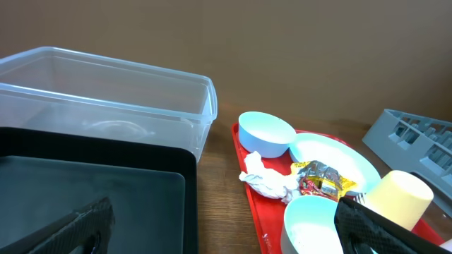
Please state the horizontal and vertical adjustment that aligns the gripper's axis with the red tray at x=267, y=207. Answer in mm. 60 right and 180 down
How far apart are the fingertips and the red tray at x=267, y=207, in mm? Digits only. 260
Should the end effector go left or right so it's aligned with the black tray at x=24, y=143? left
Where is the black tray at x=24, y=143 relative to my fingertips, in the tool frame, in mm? 266 left, 78 down and 188 forward
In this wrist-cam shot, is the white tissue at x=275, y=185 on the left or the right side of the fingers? right
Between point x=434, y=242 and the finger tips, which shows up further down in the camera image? point x=434, y=242
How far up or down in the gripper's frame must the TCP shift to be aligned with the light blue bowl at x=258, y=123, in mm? 131 down
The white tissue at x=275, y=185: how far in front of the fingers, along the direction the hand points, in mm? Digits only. 189
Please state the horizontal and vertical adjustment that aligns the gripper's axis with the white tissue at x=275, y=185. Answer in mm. 71 right and 149 down
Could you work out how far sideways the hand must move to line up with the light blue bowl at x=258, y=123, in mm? 65 right
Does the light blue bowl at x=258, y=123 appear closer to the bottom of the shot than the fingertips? no
